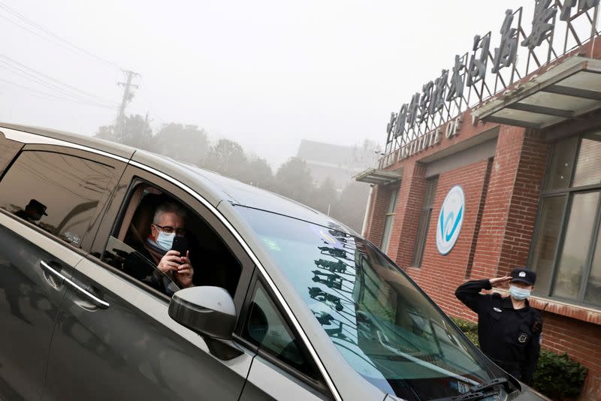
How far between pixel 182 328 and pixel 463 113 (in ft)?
33.9

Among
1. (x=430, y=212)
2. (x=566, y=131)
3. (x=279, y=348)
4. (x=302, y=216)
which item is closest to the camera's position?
(x=279, y=348)

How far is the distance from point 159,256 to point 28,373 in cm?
80

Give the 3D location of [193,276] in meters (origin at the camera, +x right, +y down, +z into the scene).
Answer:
(-0.49, 0.35, 2.32)

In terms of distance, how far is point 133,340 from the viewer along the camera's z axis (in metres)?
2.01

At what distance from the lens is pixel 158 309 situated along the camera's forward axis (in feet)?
6.70

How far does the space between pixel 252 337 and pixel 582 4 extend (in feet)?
26.0

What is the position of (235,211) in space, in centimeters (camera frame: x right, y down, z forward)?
(-27, 4, 206)

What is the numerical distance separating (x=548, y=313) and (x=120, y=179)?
19.8 feet

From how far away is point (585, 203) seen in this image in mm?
6934

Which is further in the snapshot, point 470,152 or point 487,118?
point 470,152

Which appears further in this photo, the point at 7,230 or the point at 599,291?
the point at 599,291

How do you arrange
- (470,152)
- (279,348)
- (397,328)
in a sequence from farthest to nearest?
(470,152), (397,328), (279,348)

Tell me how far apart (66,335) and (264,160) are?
62.6 metres

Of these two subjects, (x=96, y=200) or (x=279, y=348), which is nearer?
(x=279, y=348)

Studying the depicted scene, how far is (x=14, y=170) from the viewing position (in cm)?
305

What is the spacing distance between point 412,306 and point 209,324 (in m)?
1.16

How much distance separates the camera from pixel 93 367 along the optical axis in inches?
81.6

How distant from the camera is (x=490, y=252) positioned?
8531mm

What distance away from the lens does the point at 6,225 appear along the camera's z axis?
9.36 ft

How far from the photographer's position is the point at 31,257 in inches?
101

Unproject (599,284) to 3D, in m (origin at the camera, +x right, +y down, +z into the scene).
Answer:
(3.71, 1.04, 6.28)

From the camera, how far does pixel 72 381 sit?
2135mm
